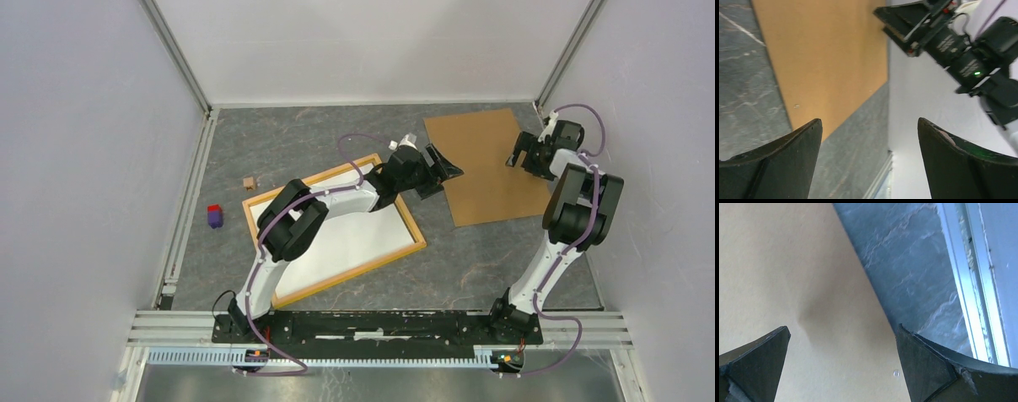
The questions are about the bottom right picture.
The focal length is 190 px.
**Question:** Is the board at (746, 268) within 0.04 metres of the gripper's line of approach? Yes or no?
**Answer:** No

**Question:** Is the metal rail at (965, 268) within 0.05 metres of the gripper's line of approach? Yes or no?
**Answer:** No

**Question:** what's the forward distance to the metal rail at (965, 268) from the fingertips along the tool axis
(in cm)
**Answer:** The metal rail at (965, 268) is 3.2 centimetres ahead.

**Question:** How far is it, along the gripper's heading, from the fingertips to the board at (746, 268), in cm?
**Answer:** 5.3 centimetres in the pointing direction.

